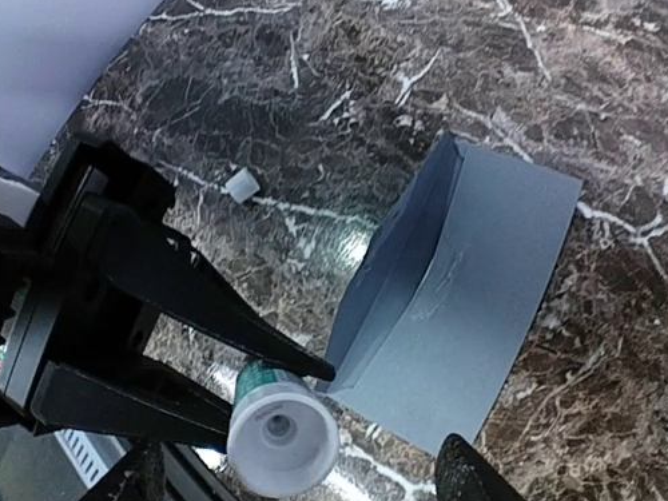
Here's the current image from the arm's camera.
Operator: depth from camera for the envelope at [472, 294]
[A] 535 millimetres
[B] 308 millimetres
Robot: B
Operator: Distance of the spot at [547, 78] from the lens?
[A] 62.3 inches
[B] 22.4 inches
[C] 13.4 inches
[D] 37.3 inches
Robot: C
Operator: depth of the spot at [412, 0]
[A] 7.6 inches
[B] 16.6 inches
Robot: B
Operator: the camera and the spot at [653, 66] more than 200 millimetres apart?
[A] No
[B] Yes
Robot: B
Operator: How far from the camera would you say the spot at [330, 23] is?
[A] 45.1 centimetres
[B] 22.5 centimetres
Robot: A
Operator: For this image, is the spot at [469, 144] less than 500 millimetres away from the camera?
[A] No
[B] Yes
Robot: B
